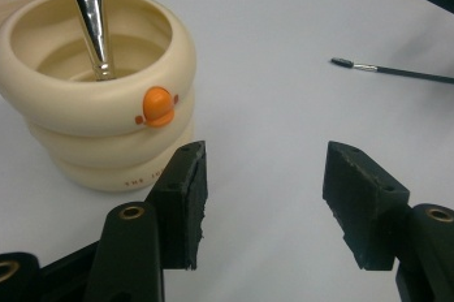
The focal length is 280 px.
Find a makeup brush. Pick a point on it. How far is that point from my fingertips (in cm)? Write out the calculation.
Where the fingertips would meet: at (266, 164), depth ≈ 11.4 cm
Makeup brush: at (96, 38), depth ≈ 16.1 cm
Forward = object depth − fingertip depth = 16.1 − 11.4 = 4.7 cm
Right of the fingertips ≈ -9.3 cm
Down from the fingertips ≈ -6.9 cm
Distance = √(forward² + right² + down²) = √(4.7² + (-9.3)² + (-6.9)²) = 12.5 cm
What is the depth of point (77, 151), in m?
0.15
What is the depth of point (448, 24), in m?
0.43
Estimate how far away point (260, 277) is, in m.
0.19
